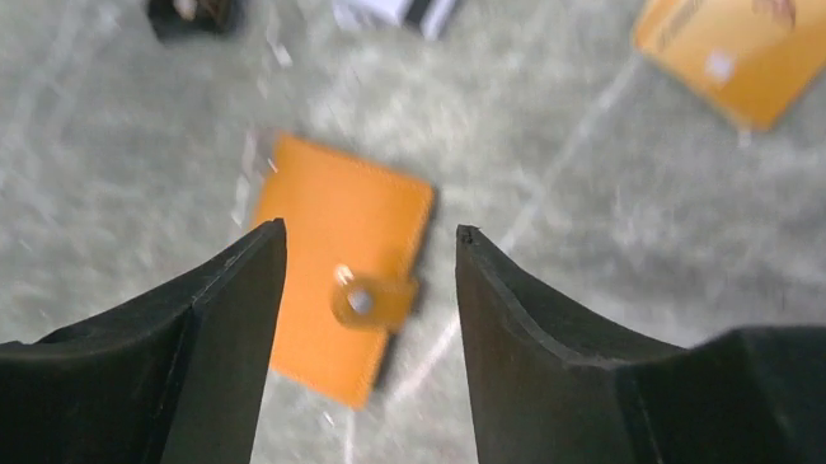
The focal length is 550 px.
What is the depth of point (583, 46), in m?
0.224
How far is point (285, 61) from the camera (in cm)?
27.4
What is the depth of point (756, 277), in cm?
20.1
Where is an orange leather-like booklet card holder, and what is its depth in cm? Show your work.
Location: (353, 206)
Opposite edges: (291, 378), (364, 160)
Span in pixels = sqrt((364 - 291)^2 + (378 - 160)^2) = 230 px
Physical span: about 10.6 cm
Distance = focal length * physical span / span in pixels = 550 * 10.6 / 230 = 25.3 cm
